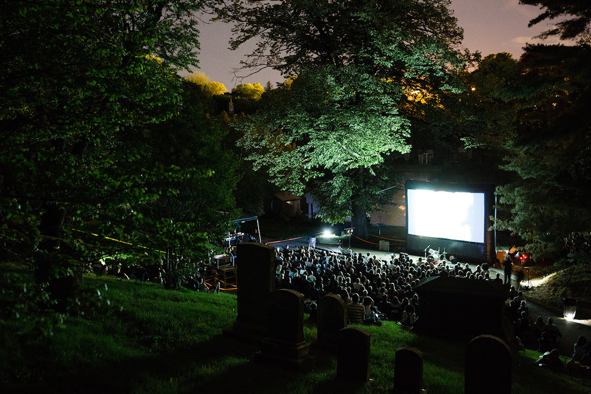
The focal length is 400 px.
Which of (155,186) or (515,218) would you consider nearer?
(155,186)

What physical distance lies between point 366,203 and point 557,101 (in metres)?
13.4

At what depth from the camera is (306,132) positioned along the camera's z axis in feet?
74.8

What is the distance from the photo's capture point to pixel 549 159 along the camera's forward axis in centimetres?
1728

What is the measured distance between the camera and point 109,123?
6531mm

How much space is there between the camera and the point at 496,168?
34594mm

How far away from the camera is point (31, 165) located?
440 centimetres

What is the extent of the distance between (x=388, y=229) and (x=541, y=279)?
58.4 feet

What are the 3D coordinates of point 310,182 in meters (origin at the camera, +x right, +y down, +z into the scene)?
(1.79, -1.73, 47.72)

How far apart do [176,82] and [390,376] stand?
34.0 ft

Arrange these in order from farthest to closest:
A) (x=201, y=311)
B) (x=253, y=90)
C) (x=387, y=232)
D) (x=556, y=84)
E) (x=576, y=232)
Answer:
1. (x=253, y=90)
2. (x=387, y=232)
3. (x=576, y=232)
4. (x=556, y=84)
5. (x=201, y=311)

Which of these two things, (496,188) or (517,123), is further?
(517,123)

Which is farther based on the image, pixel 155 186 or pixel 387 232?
pixel 387 232

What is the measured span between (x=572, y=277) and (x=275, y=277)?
48.2 ft

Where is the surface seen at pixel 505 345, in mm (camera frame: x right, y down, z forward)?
(2656, 1884, 5062)

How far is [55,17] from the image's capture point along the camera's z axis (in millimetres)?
5246

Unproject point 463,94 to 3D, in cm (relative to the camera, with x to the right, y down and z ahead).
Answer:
(990, -606, 2364)

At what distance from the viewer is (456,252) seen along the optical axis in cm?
2406

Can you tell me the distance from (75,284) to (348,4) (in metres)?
19.6

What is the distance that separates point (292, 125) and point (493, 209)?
12.2 meters

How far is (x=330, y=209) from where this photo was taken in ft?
89.9

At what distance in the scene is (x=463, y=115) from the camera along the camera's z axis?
23438 millimetres

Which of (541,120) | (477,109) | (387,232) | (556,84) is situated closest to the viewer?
(556,84)
